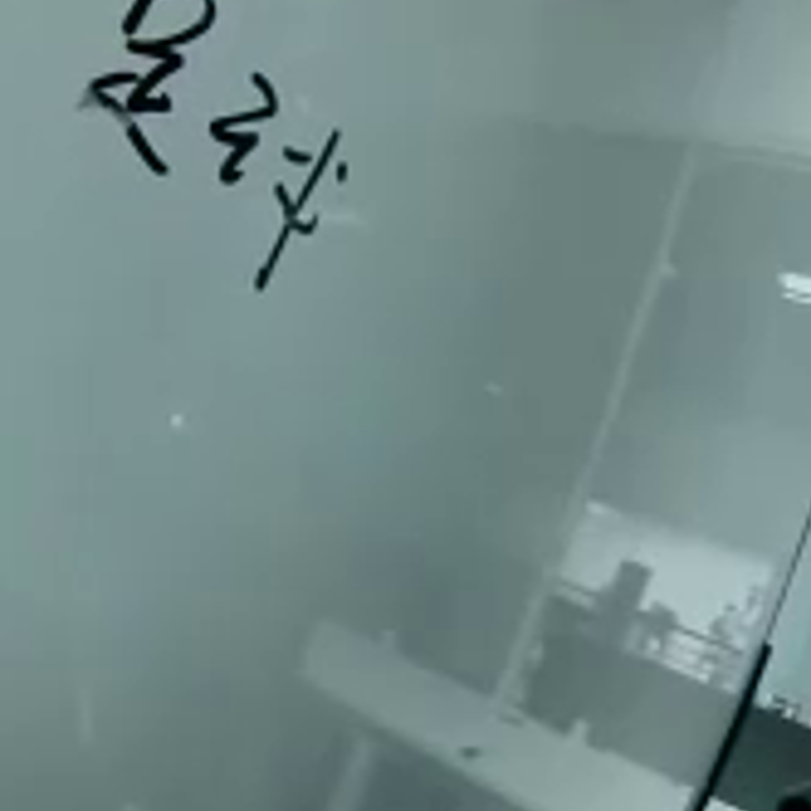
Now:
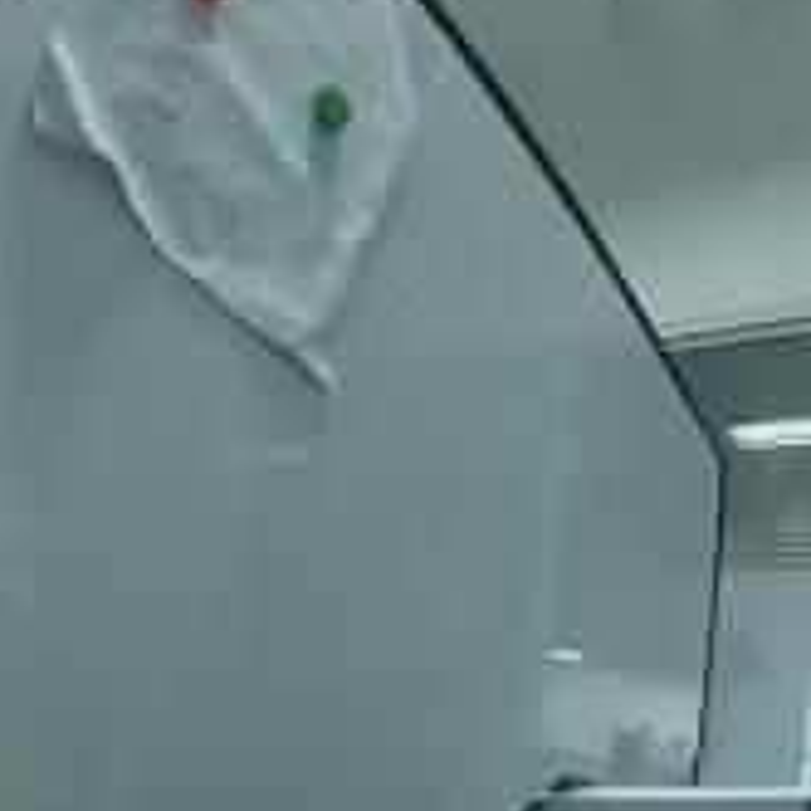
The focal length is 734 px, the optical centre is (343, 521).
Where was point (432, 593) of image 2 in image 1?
[741, 311]
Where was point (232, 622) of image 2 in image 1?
[634, 241]
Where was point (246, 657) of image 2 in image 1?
[632, 300]
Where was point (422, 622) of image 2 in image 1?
[728, 343]
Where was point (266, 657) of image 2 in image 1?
[644, 310]
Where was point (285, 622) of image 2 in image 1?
[664, 273]
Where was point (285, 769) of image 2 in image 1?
[617, 478]
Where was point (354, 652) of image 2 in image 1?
[690, 348]
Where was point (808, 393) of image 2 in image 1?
out of view
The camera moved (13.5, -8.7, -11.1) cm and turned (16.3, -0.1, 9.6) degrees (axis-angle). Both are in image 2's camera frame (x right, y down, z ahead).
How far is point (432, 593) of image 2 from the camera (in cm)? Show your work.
In image 1: (741, 311)
Lens distortion: too large to triangulate
Estimated depth ≈ 48.0 cm
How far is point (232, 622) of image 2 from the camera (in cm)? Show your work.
In image 1: (634, 241)
Lens distortion: too large to triangulate
Estimated depth ≈ 34.7 cm
